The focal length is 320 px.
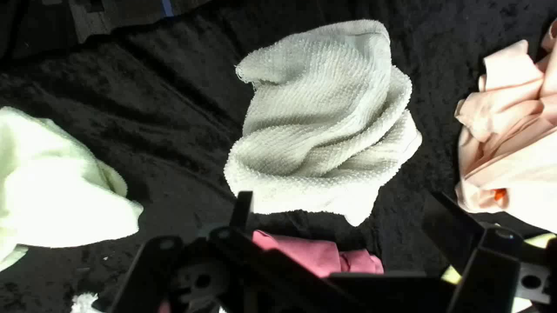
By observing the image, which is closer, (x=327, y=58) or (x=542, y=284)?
(x=542, y=284)

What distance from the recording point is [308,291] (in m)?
0.08

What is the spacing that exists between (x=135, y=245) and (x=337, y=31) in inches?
13.65

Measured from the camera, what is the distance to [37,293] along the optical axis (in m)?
0.41

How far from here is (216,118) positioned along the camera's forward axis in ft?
1.13

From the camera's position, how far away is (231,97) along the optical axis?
33.7 cm

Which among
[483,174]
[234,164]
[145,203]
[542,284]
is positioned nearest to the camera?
[542,284]

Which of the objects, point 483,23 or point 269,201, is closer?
point 269,201

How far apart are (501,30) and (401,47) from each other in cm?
10.8

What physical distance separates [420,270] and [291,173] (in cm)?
29.6

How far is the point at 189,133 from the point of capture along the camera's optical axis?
0.35m

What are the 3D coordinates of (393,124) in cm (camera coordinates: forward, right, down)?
(32.4, 11.5, -3.5)

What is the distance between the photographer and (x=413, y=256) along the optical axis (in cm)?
46.2

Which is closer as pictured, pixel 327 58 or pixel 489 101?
pixel 327 58

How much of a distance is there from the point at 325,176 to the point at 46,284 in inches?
15.15

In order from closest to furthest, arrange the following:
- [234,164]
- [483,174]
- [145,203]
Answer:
[234,164] → [483,174] → [145,203]

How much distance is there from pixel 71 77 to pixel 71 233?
15.3cm

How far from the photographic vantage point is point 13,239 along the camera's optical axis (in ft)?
1.02

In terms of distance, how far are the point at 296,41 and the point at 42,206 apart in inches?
10.92

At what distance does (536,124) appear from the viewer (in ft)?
1.05

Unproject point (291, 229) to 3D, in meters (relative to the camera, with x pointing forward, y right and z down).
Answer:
(0.415, 0.015, 0.092)

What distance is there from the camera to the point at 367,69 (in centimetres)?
28.6

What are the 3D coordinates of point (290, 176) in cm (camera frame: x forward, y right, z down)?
(31.3, 1.0, 1.7)
